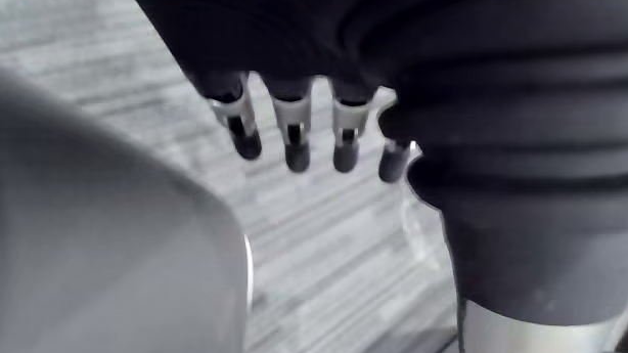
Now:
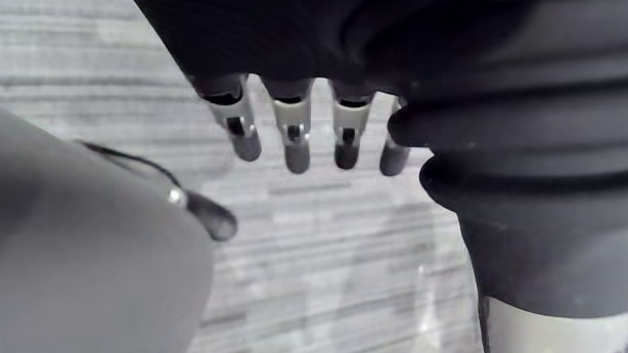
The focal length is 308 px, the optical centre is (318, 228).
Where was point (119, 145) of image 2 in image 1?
hidden
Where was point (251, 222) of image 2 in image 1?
[238, 211]
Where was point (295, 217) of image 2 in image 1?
[277, 194]
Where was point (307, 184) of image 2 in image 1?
[277, 160]
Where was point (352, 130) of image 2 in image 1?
on the gripper
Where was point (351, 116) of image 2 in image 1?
on the gripper
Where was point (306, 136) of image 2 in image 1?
on the gripper
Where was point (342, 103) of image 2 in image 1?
on the gripper
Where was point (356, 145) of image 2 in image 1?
on the gripper
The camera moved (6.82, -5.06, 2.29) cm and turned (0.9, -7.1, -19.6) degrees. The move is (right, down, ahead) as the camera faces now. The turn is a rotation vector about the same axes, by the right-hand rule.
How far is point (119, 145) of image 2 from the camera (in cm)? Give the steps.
Same point in image 1: hidden, so can't triangulate
Estimated depth ≈ 52.5 cm
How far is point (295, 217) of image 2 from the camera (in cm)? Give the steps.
Same point in image 1: (277, 194)
Lens distortion: small
With the camera's turn undone = (277, 194) rotated by (-0.9, 7.1, 19.6) degrees = (328, 194)
Disparity in x = 328 − 295 = 33 px
Pixels from centre = 328 − 318 = 10 px
Depth = (focal length × move right − pixels from centre × move ahead) ÷ disparity = (308 × 6.82 − 10 × 2.29) ÷ 33 = (2100.56 − 22.9) ÷ 33 = 2077.66 ÷ 33 = 63.0 cm
